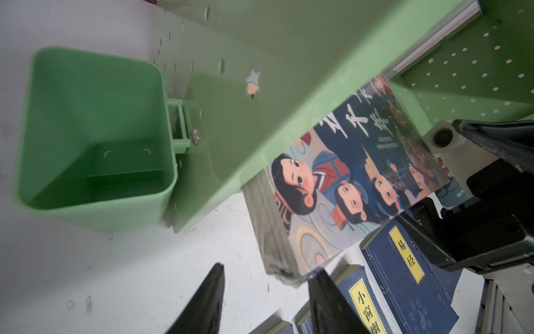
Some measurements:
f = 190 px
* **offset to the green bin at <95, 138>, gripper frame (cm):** 15 to the left; 3 up; 10 forward
